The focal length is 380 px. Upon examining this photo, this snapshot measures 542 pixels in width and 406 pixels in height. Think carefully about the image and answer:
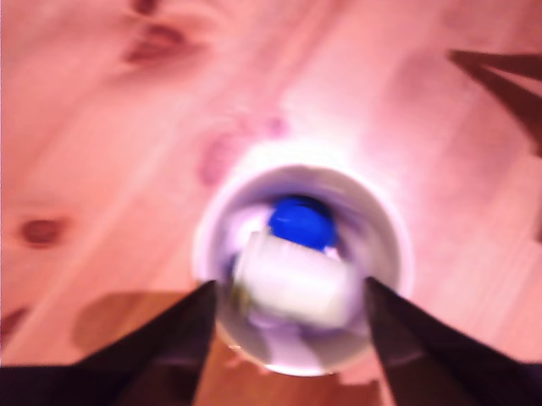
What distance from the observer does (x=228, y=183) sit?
227 millimetres

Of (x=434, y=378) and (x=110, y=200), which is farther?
(x=110, y=200)

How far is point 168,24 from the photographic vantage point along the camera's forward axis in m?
0.237

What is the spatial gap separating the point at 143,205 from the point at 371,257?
0.130 metres

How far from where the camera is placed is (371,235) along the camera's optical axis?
182mm

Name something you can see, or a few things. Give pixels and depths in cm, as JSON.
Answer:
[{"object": "blue capsule", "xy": [301, 222], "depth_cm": 20.7}, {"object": "table", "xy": [102, 128], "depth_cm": 22.8}]

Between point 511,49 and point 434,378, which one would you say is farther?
point 511,49

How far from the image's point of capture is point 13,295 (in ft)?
0.705

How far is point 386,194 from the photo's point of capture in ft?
0.758

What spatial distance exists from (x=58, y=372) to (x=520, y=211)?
0.255 meters

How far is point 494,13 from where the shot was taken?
0.817ft

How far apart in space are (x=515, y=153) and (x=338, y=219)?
12.4 centimetres

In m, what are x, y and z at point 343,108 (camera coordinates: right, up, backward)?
(0.045, 0.058, -0.236)

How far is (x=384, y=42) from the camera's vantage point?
24.3 cm

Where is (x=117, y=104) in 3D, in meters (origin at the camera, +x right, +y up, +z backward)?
(-0.091, 0.059, -0.230)

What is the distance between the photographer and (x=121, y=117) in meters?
0.229

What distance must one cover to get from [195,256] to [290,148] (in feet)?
0.280
